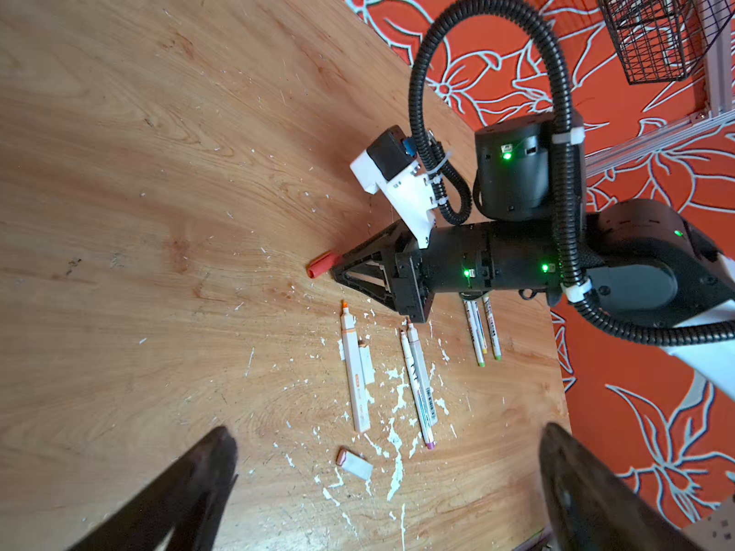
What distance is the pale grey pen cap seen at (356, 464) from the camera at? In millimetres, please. 297mm
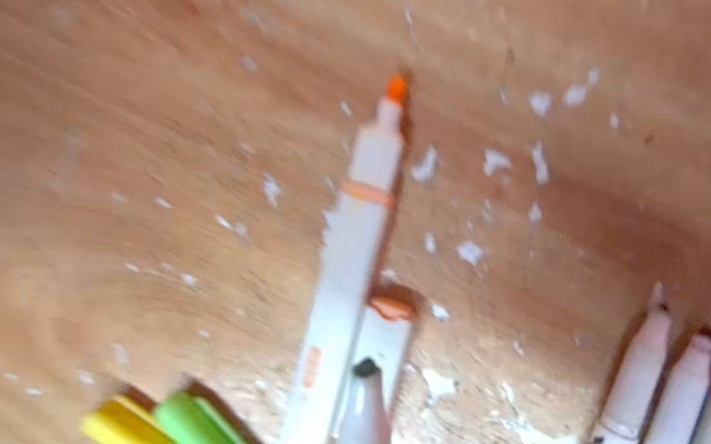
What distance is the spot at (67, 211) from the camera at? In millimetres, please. 189mm
